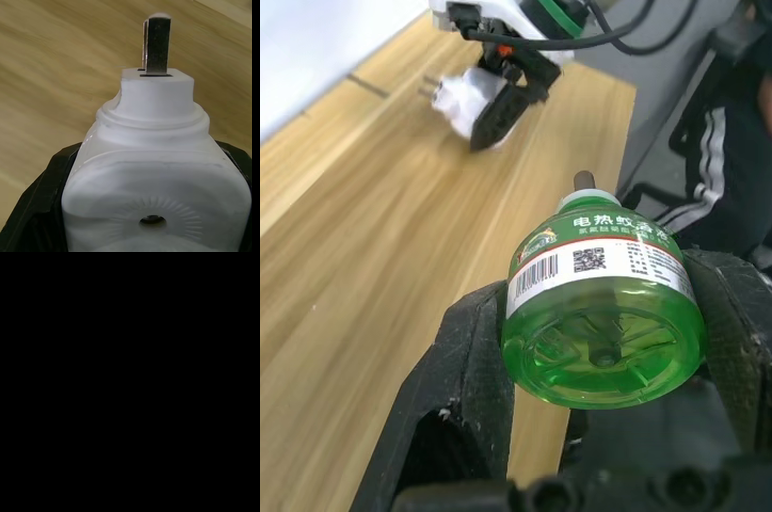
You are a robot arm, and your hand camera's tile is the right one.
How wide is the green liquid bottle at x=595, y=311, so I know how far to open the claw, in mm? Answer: 40 mm
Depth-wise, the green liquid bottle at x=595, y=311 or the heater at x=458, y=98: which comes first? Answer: the green liquid bottle
